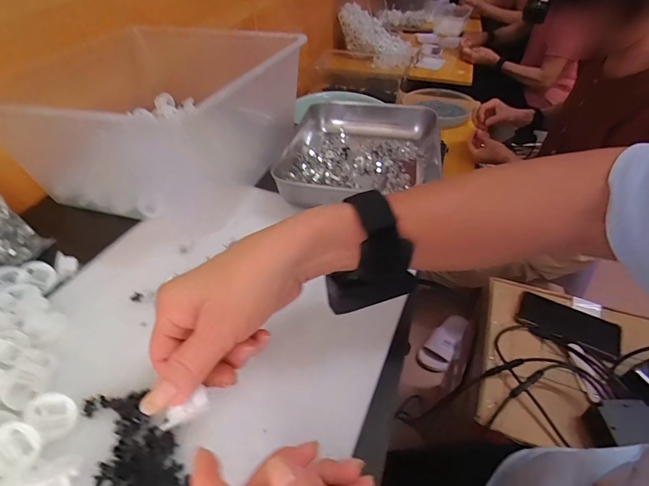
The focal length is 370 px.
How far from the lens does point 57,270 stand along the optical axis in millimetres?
375

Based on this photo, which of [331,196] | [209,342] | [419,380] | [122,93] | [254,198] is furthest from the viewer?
[419,380]

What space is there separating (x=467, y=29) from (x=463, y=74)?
539 millimetres

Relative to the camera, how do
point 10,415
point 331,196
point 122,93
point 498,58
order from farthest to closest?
point 498,58, point 122,93, point 331,196, point 10,415

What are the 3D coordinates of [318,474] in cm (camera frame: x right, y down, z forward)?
(-0.4, 14.1, 22.2)

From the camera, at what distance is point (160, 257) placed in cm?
39.1

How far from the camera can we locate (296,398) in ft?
0.958

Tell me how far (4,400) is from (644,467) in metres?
0.429

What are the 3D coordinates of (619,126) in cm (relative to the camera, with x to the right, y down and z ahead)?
(54.1, -21.4, 67.1)

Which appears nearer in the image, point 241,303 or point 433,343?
point 241,303

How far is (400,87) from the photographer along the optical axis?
1.265 m

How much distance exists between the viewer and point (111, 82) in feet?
1.818

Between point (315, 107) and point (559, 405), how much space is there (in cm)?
59.1

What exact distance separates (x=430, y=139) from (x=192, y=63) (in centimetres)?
40.4

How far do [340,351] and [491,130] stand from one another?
3.005 feet

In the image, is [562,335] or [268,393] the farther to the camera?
[562,335]

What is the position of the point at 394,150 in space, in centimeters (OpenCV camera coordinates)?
(10.8, -14.4, 56.7)

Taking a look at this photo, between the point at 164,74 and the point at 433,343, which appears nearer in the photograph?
the point at 164,74

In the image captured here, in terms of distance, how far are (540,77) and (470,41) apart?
1.691 feet

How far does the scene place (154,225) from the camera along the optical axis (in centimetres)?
42.9

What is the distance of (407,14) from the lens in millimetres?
2159

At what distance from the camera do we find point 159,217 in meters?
0.434

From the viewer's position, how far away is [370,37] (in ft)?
5.367
